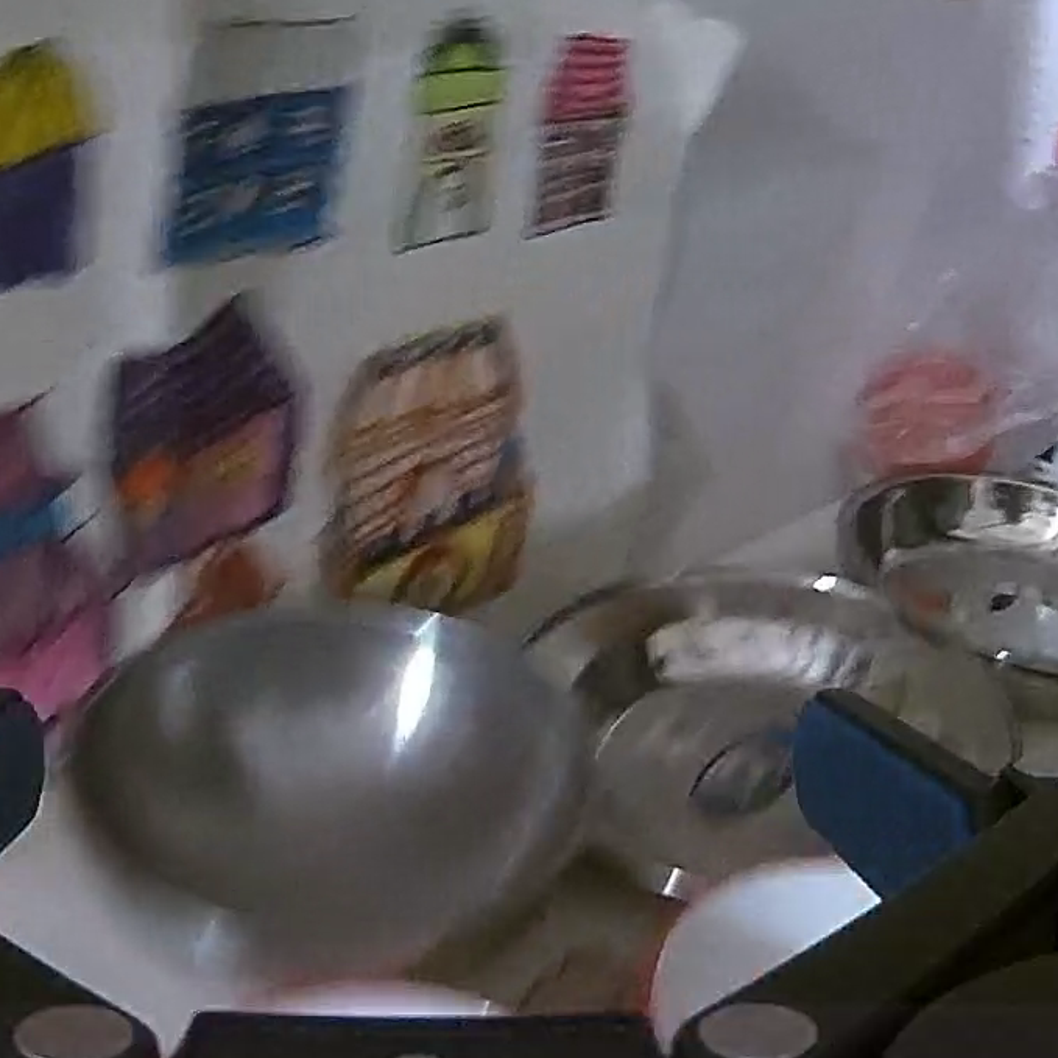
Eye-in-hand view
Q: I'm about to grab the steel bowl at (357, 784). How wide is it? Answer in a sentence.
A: Edge to edge, the steel bowl at (357, 784) spans 120 mm.
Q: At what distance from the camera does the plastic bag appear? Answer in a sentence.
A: The distance from the camera to the plastic bag is 451 mm.
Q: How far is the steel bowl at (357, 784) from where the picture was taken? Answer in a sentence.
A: The range from the camera to the steel bowl at (357, 784) is 290 mm.
